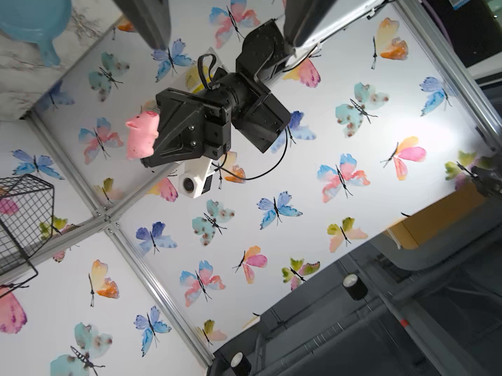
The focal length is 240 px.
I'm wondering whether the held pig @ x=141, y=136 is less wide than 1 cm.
No.

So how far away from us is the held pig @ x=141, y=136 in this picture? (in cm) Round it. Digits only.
23

